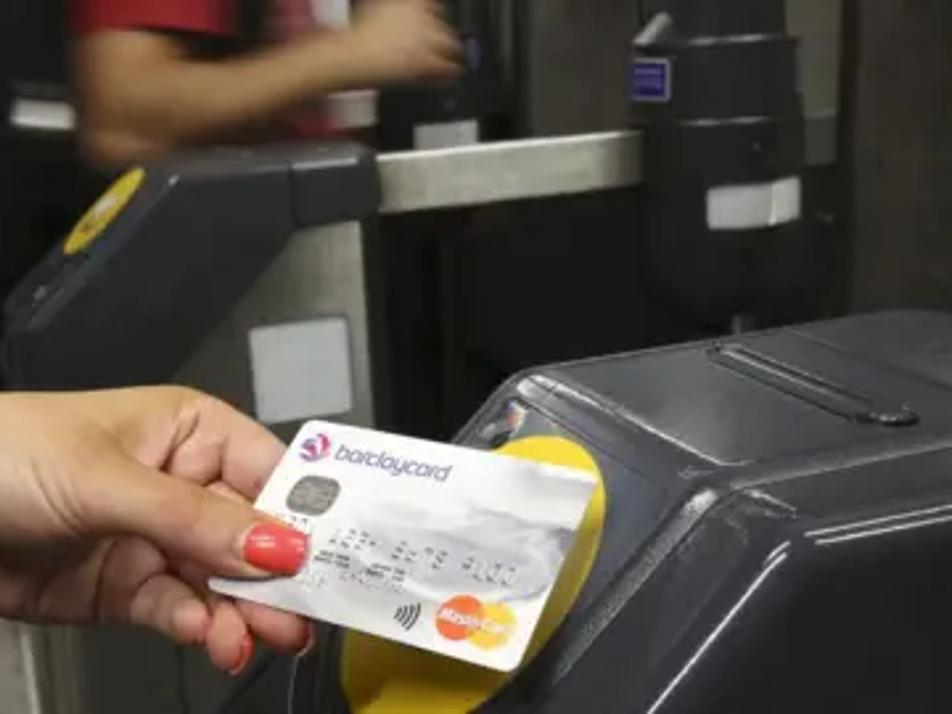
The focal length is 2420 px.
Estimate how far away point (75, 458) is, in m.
0.702
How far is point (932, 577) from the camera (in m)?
0.622
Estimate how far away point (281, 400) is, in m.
0.919
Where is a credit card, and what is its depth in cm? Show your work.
Pixel: (421, 540)
Edges: (257, 506), (564, 559)
Size in pixels = √((564 - 257)² + (559 - 506)²) = 312 px
Real size ≈ 8.2 cm
Distance = focal length · real size / size in pixels = 2420 · 8.2 / 312 = 63.6 cm
